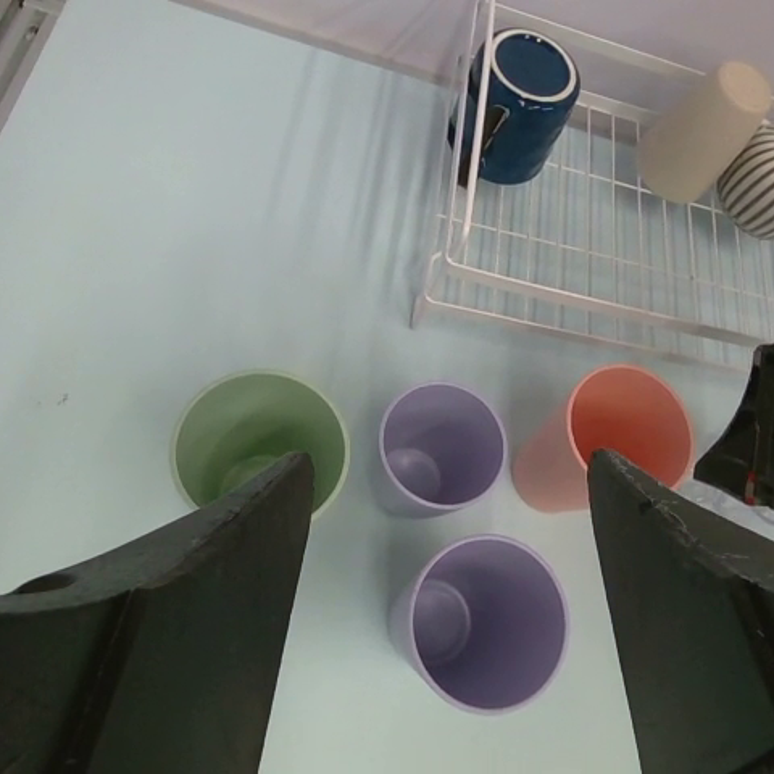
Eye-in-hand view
- Depth reading at the pale green cup at <255, 418>? I need it in meters.
- Around 0.381 m.
- Give the lateral move that would center the gripper on the salmon-pink cup at <621, 410>. I need it in meters.
- Right by 0.116 m.
- Does the navy mug at <536, 81> sit on the left-hand side of the gripper in this picture?
- No.
- left or right of the gripper, the lavender plastic tumbler at <478, 621>?
- Right.
- How much further along its pointing direction must the tool tip go to reach the level of the lavender plastic tumbler at <478, 621>? I need it in meters.
- Around 0.069 m.
